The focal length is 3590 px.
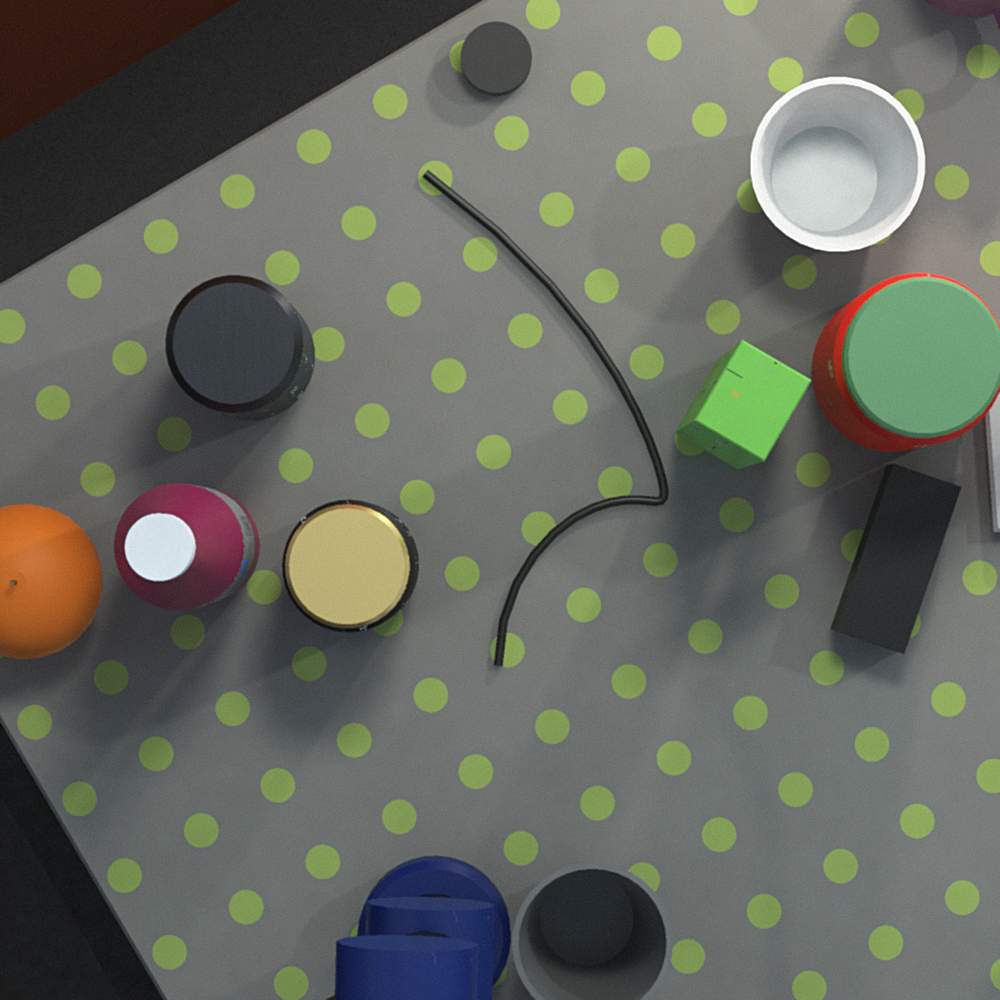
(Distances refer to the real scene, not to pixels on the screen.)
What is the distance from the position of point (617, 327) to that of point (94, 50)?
2.544 ft

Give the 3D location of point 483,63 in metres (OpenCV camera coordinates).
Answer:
(-0.008, -0.222, 1.822)

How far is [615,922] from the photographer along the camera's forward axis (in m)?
1.827

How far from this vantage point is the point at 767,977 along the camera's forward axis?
1.831m

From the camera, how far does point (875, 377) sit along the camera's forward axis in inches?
66.50

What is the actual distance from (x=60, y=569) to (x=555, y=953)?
32.0 cm

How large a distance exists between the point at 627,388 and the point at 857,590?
0.156 metres

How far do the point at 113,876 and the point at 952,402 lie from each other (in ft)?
1.625

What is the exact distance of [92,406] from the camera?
1.834 meters

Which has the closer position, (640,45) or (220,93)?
(640,45)

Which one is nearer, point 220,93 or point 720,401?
point 720,401

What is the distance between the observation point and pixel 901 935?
6.007 ft

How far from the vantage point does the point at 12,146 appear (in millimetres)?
2622

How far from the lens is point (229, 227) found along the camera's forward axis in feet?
6.019

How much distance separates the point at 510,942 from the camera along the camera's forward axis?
1800 mm

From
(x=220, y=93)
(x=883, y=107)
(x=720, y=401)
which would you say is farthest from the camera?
(x=220, y=93)

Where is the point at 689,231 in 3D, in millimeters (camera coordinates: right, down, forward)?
(97, -137, 1835)
